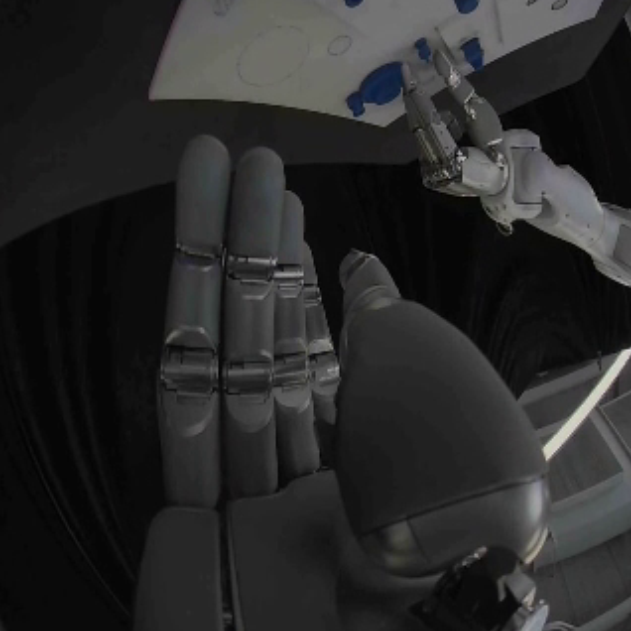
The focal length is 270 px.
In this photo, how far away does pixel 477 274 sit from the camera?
0.961 meters

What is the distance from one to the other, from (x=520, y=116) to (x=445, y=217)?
584 mm

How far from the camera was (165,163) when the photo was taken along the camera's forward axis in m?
0.253

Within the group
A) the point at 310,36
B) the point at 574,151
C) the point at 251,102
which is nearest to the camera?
the point at 310,36

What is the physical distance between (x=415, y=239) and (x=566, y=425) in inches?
51.45

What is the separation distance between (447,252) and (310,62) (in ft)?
3.015

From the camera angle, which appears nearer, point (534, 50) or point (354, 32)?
point (354, 32)

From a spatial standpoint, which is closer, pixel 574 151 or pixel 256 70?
pixel 256 70

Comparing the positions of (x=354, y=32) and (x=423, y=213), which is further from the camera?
(x=423, y=213)

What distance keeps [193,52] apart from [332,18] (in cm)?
10.5

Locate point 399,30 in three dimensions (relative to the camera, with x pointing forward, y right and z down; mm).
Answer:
(183, 69, -213)

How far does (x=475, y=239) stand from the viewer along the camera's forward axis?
929 millimetres

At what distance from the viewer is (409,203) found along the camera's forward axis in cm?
92.7

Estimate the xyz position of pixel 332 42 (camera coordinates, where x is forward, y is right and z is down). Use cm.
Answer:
(18.4, 0.7, -18.9)

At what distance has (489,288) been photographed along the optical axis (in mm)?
989

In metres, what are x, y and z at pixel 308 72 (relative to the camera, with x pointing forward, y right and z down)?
(0.214, -0.013, -0.184)

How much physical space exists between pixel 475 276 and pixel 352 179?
59.8 centimetres

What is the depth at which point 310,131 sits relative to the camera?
0.351 meters

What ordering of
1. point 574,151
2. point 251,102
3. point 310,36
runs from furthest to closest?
point 574,151 > point 251,102 > point 310,36

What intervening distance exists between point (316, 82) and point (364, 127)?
208 millimetres

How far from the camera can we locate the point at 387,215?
0.944 meters

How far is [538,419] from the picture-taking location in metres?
1.935

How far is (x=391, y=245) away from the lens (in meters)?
0.964
